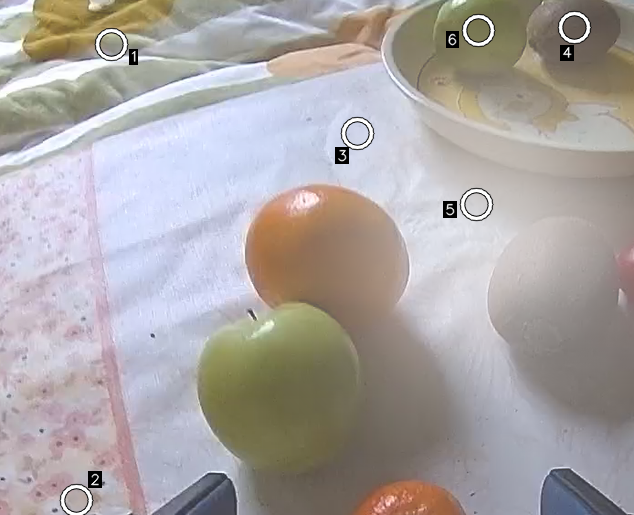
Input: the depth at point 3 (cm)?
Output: 37.2
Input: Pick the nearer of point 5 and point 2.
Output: point 2
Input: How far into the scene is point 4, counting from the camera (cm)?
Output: 37.4
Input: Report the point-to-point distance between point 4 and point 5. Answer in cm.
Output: 14.9
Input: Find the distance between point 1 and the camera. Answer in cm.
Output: 88.0
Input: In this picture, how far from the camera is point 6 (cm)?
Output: 36.6
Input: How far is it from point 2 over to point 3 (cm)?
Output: 23.9
